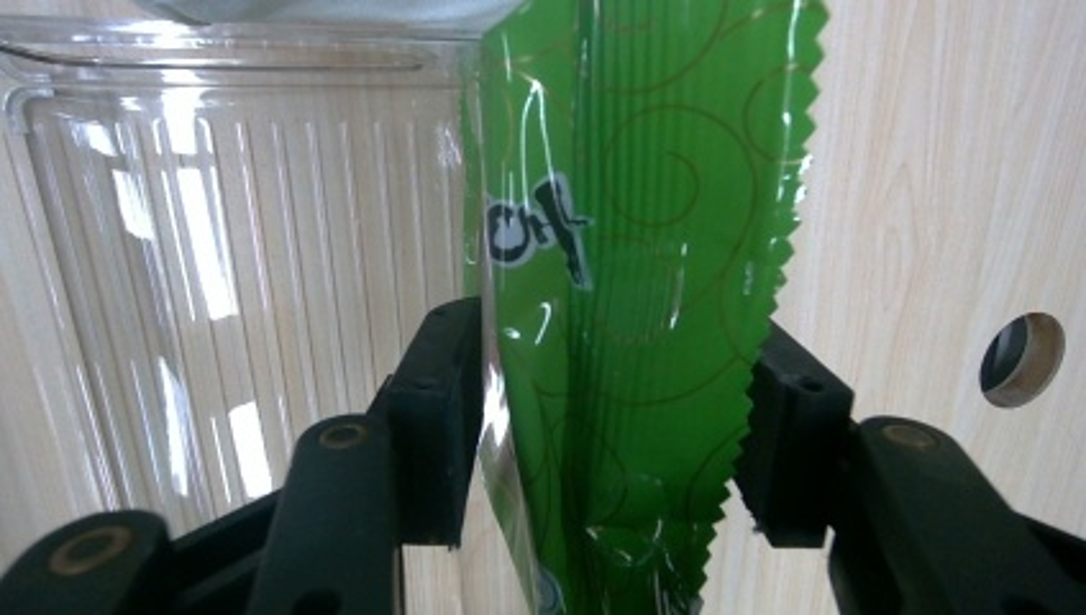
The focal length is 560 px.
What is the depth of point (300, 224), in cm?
18.4
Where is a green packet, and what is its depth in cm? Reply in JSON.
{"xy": [644, 121], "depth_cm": 4.7}
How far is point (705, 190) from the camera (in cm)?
4.8
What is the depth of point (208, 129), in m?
0.171
